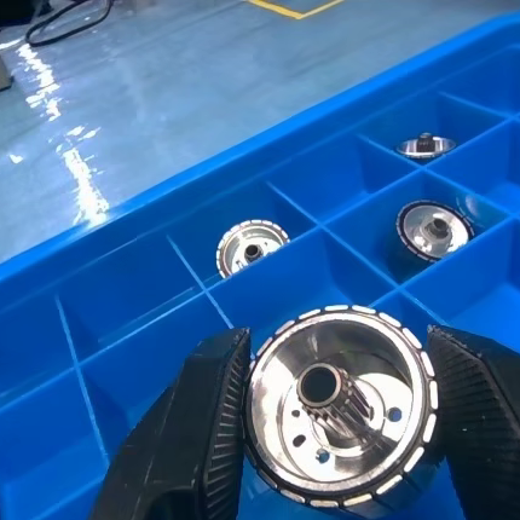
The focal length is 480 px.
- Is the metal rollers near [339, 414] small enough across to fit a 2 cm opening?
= Nope.
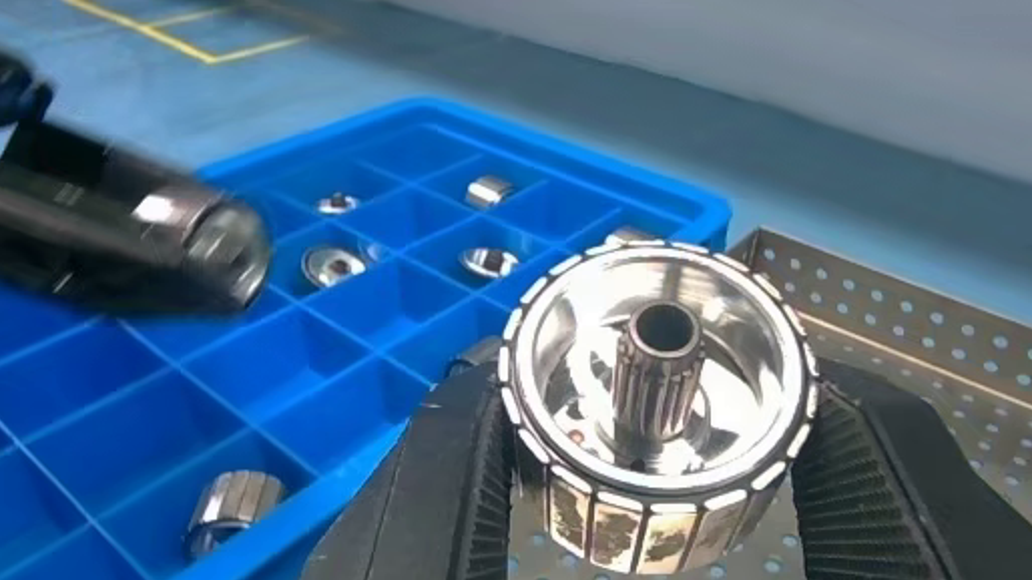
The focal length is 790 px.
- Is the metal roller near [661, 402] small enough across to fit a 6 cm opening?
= Yep.
